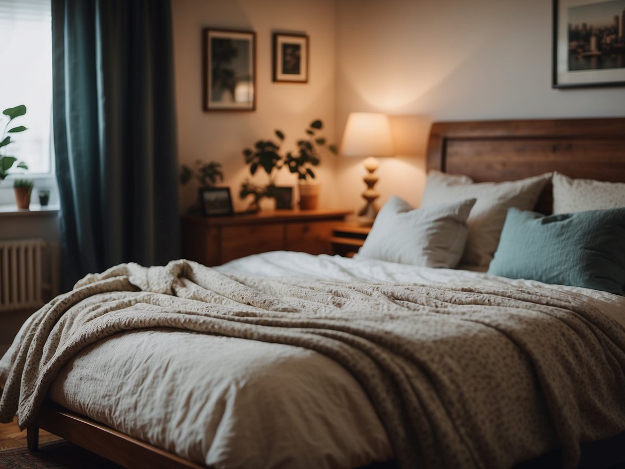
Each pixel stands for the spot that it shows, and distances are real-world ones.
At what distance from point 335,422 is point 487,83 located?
2.84 meters

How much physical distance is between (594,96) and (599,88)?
43mm

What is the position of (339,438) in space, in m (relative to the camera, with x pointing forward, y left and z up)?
(1.85, -0.06, -0.48)

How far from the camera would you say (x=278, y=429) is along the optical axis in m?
1.82

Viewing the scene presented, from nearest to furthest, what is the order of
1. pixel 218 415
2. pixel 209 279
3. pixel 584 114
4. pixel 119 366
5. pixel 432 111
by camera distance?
pixel 218 415 < pixel 119 366 < pixel 209 279 < pixel 584 114 < pixel 432 111

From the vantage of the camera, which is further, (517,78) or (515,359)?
(517,78)

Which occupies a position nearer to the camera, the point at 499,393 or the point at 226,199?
the point at 499,393

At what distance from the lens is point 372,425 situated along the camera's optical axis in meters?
1.90

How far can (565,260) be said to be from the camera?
120 inches

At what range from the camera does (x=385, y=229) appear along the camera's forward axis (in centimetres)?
386

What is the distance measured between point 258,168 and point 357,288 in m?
2.15

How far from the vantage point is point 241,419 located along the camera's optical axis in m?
1.84

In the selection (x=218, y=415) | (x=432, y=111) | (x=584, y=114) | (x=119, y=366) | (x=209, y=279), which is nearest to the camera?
(x=218, y=415)

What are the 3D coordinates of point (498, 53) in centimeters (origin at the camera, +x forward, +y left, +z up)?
(419, -99, 97)

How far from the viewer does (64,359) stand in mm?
2544

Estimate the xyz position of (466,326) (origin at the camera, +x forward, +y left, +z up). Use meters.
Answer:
(2.24, -0.44, -0.26)

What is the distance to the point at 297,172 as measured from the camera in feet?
15.5

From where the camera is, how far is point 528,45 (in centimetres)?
405

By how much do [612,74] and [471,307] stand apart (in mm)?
1818

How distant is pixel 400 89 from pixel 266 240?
1.23m

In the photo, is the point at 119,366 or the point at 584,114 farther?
the point at 584,114

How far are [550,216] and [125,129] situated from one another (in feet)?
7.37

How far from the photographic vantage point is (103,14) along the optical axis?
4.01 m
